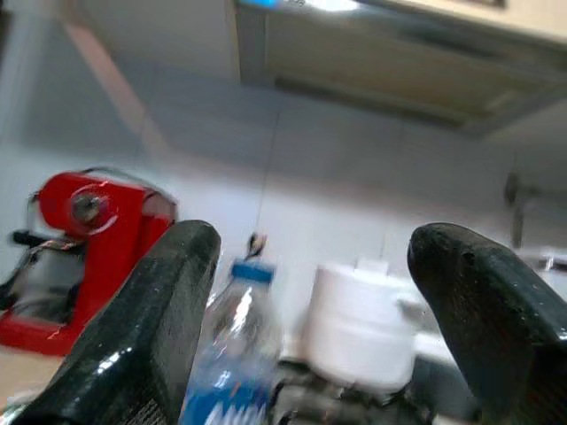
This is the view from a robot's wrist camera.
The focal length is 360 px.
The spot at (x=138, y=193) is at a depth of 565 mm.
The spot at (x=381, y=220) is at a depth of 807 mm.
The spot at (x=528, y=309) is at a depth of 60 mm.
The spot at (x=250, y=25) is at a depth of 599 mm.
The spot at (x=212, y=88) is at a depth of 826 mm.
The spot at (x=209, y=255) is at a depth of 87 mm.
